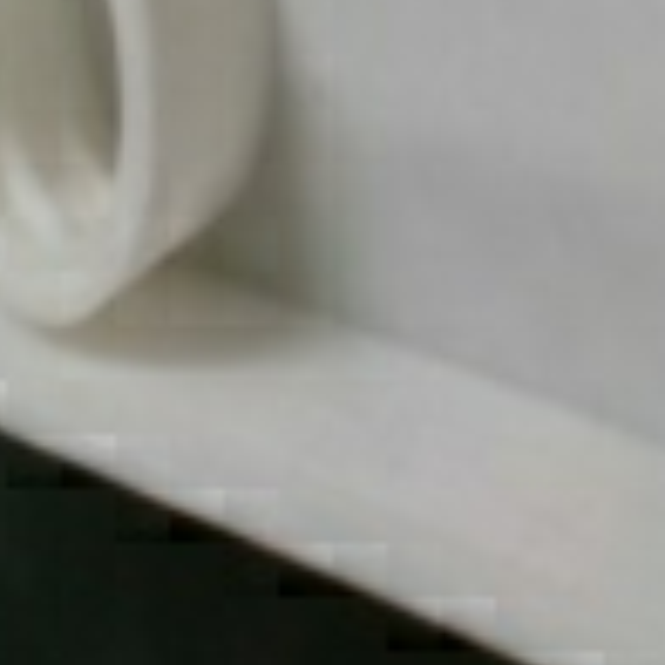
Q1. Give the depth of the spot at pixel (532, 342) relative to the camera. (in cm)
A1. 12.6

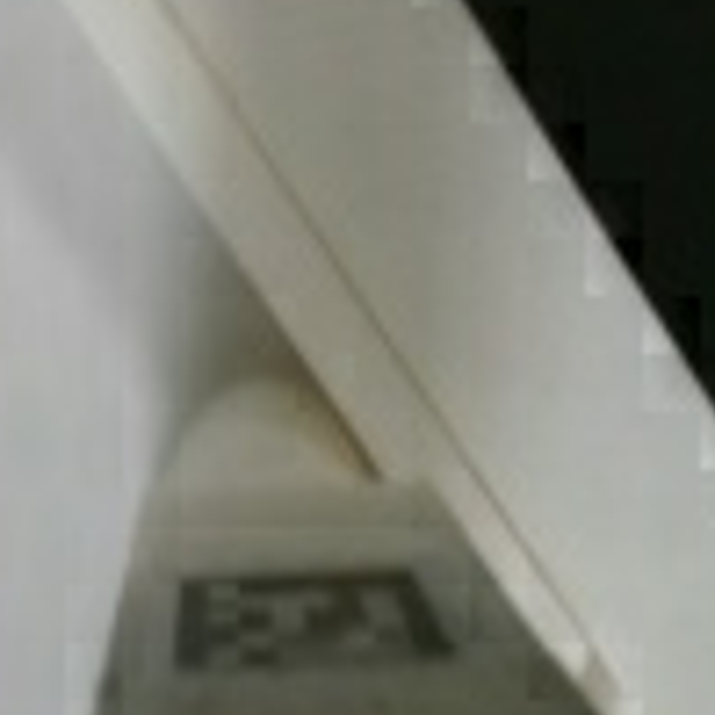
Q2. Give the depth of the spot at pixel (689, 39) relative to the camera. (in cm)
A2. 15.6

